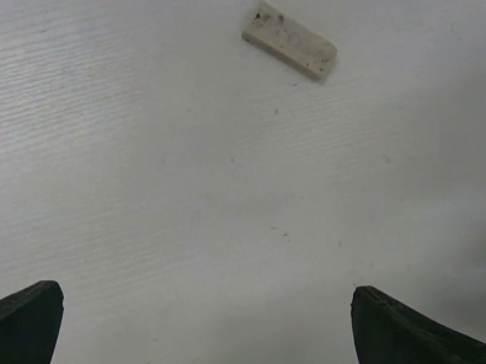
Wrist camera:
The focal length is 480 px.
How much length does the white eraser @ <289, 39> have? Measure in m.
0.056 meters end to end.
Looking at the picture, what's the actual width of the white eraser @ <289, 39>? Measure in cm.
Looks like 2.3 centimeters.
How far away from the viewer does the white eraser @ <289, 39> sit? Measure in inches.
The white eraser @ <289, 39> sits about 10.8 inches away.
